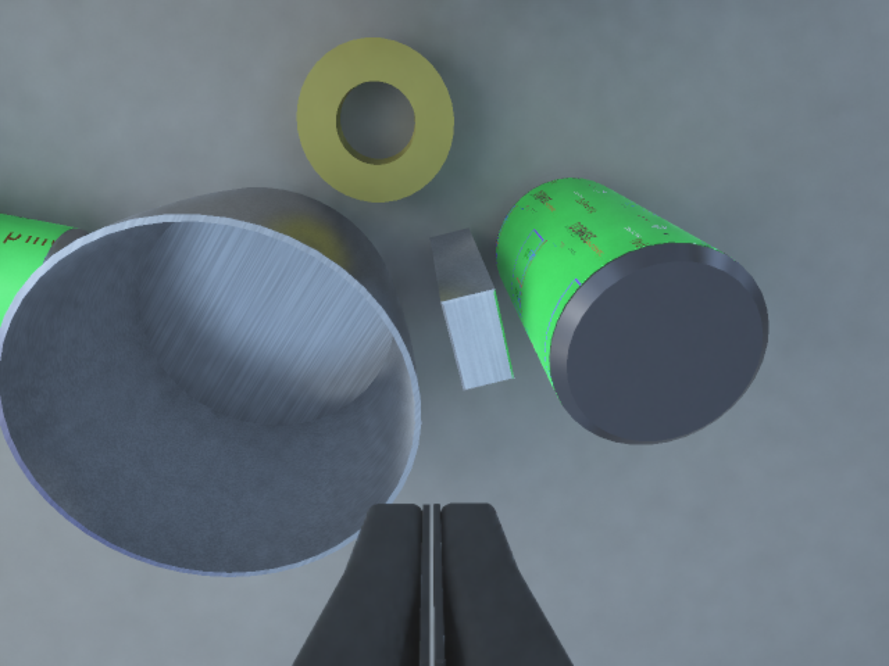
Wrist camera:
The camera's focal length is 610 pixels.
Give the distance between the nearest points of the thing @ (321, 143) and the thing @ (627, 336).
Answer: About 3.8 cm.
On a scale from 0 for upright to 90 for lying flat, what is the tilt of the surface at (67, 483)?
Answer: About 2 deg.
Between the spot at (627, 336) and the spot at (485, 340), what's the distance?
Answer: About 5.2 cm.
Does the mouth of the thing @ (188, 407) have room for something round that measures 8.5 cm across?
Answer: Yes.
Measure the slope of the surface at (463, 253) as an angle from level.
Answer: About 90 deg.
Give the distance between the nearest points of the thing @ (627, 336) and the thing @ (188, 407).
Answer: About 4.1 cm.
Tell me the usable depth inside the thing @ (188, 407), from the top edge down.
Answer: About 9.2 cm.
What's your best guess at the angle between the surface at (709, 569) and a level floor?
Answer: About 0 deg.
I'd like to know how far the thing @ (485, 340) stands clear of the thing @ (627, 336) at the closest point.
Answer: About 0.9 cm.
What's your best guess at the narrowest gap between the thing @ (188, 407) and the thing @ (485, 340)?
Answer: About 1.4 cm.
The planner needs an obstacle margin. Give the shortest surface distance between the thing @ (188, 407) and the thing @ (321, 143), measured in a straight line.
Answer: About 1.0 cm.
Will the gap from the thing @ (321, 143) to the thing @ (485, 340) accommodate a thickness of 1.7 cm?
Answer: Yes.
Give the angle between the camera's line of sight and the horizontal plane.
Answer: About 67 deg.
